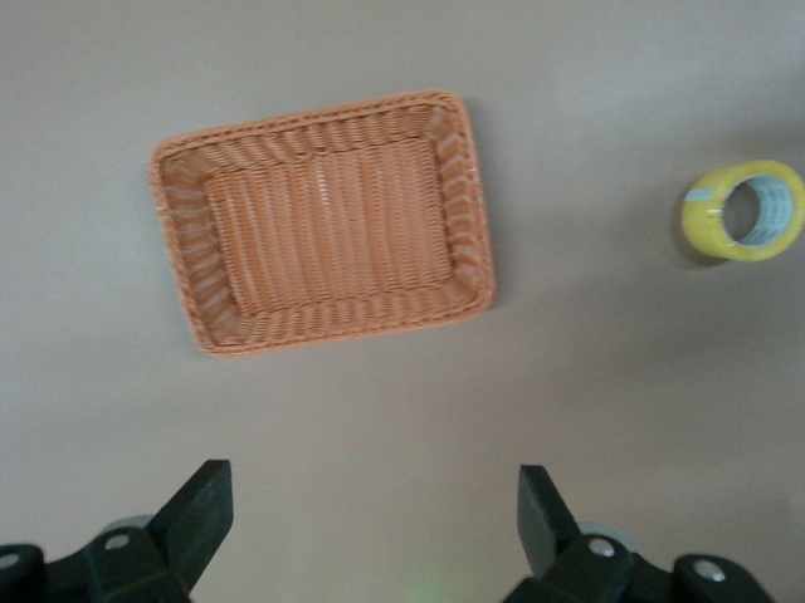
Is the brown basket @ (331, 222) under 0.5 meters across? Yes.
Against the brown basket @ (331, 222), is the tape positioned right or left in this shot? Right.
